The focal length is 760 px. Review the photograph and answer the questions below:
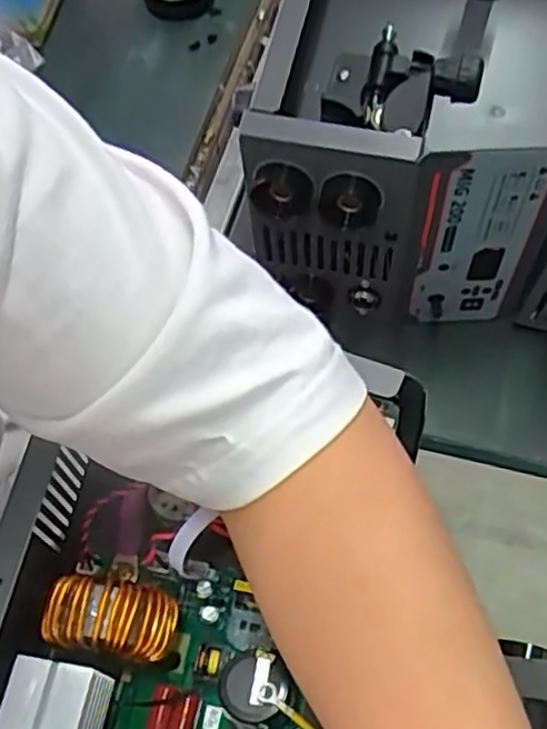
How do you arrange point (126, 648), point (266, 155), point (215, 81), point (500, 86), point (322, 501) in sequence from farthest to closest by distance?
point (215, 81) → point (500, 86) → point (266, 155) → point (126, 648) → point (322, 501)

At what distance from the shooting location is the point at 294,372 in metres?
0.25

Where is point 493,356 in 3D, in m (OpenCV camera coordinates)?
(0.145, -0.004, 0.498)

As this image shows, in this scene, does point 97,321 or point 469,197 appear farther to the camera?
point 469,197

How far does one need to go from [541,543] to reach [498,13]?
0.35 metres

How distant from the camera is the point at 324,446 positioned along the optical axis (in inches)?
9.74

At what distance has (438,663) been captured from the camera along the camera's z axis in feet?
0.71

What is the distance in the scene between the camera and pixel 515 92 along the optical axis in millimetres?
585

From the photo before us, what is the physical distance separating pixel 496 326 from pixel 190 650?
0.29m

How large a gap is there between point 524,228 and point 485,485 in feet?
0.50

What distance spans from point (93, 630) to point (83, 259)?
0.538 ft

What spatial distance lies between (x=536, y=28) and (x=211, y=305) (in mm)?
395

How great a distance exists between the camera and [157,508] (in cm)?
36.1

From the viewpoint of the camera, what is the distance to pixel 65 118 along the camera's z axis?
0.25 metres

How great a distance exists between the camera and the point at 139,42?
26.87 inches

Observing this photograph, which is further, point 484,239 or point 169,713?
point 484,239

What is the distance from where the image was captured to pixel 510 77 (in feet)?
1.89

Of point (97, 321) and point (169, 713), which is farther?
point (169, 713)

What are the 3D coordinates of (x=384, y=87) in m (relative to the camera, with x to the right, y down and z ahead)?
(0.061, -0.148, 0.438)

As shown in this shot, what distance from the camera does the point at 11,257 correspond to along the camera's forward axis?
22.4cm

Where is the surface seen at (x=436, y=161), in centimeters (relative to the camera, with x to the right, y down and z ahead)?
(8.0, -9.7, 38.6)

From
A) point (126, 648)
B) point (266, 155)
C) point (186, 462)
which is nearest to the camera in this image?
point (186, 462)

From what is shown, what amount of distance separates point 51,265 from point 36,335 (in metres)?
0.02
